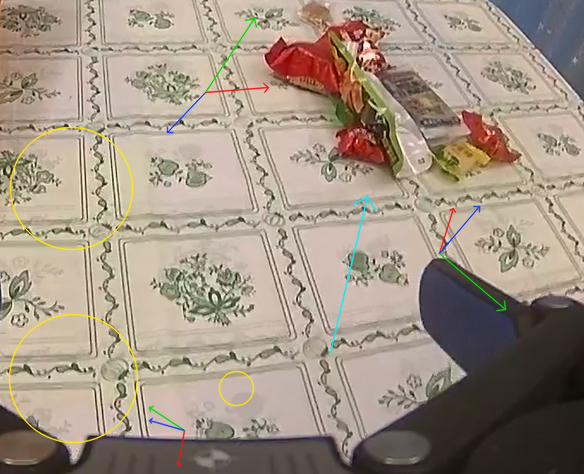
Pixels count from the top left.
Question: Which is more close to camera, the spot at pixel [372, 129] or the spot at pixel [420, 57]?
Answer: the spot at pixel [372, 129]

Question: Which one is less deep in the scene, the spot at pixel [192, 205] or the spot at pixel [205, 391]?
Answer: the spot at pixel [205, 391]

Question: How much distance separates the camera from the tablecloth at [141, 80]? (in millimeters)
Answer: 444 millimeters

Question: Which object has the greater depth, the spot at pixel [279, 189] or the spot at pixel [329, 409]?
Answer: the spot at pixel [279, 189]

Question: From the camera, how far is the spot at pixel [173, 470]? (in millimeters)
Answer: 62 millimeters

